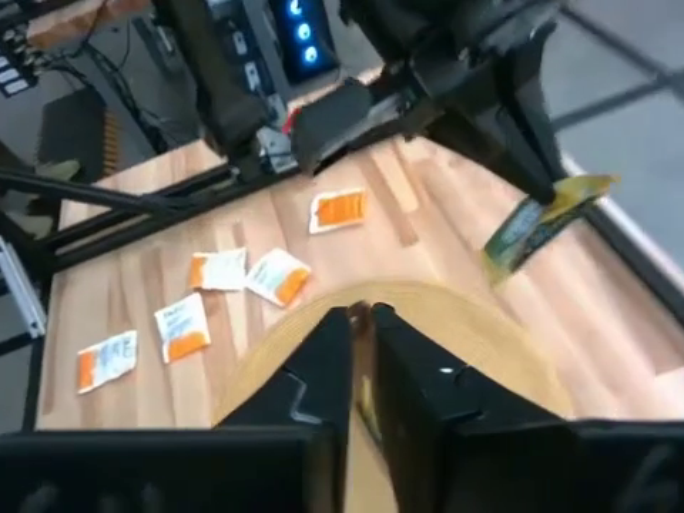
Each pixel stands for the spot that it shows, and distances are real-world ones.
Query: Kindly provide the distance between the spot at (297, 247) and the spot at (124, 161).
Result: roughly 1.91 m
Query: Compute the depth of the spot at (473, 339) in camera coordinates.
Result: roughly 0.51 m
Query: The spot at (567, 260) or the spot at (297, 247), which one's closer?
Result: the spot at (567, 260)
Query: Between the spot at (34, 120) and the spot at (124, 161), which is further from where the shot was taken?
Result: the spot at (34, 120)
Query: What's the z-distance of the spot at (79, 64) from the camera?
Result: roughly 1.47 m
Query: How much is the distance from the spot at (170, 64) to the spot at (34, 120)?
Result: roughly 0.88 m
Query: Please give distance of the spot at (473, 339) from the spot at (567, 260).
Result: roughly 0.15 m
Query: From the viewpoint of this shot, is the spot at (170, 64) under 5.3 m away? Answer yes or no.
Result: yes
